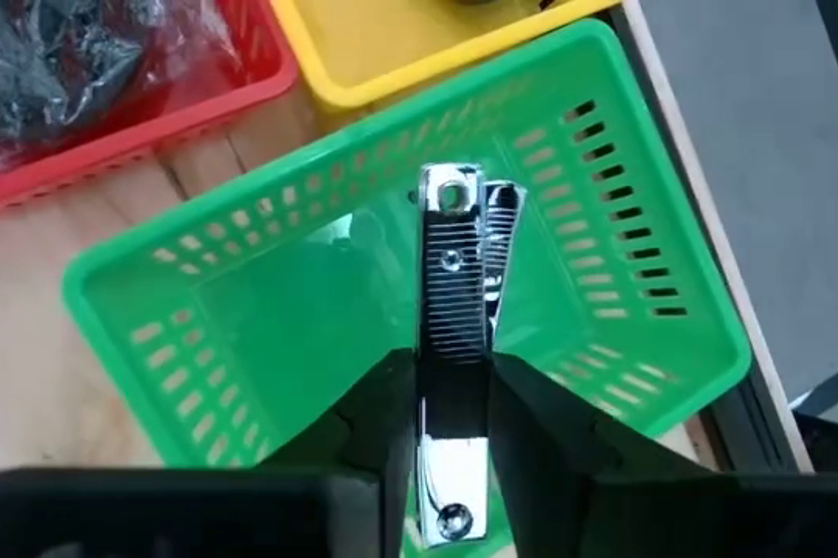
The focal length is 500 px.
Relative to the green bin at pixel [280, 312], is steering to the left a move toward or away from it?
Toward.
If the green bin at pixel [280, 312] were slid sideways to the farther side edge of the photo, which edge would it reach, left or right?
Right.
